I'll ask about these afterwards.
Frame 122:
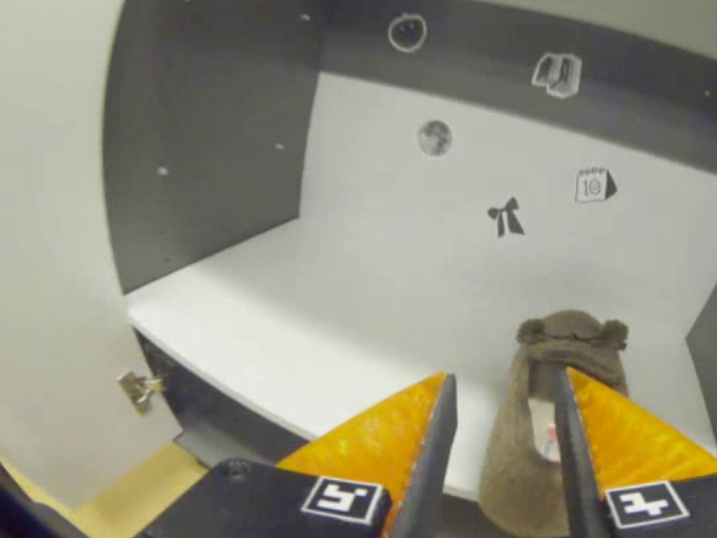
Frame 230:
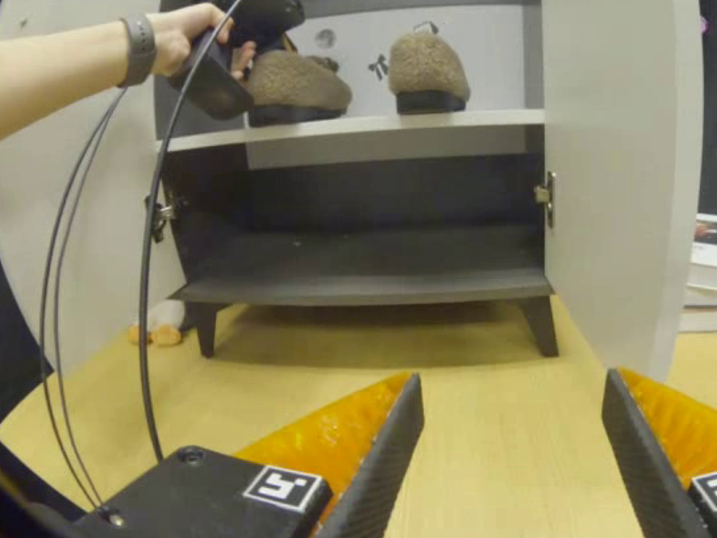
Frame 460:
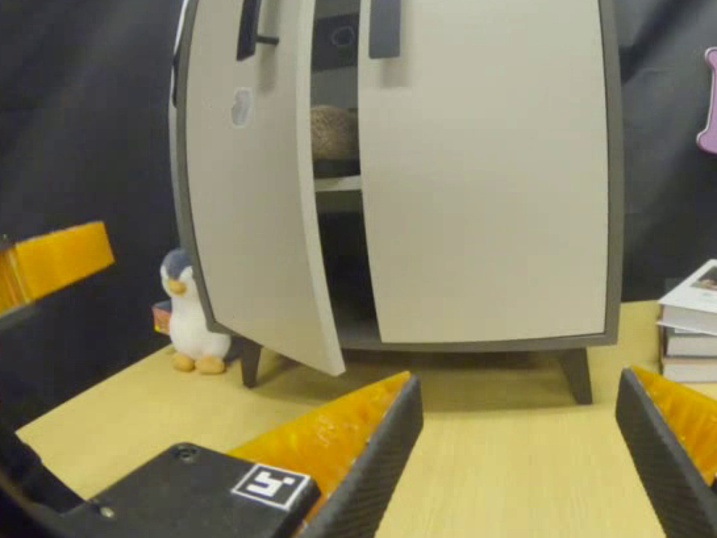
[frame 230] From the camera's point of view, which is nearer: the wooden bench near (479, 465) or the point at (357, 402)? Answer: point at (357, 402)
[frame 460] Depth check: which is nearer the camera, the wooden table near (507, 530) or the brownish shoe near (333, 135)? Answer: wooden table
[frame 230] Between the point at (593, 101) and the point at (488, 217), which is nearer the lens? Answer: point at (593, 101)
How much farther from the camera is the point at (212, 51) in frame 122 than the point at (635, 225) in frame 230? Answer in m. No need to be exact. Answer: 0.10
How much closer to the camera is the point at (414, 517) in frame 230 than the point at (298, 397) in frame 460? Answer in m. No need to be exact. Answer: 0.29
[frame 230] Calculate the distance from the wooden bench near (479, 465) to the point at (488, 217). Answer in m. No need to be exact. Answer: 0.47
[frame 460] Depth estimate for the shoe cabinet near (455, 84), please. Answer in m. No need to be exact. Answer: 0.35
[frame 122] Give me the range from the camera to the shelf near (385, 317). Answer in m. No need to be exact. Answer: 0.37
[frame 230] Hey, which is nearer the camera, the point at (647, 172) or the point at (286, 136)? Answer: point at (647, 172)
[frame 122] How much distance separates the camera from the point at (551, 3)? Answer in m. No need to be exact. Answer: 0.27
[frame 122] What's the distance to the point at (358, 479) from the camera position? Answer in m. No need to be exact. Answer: 0.09
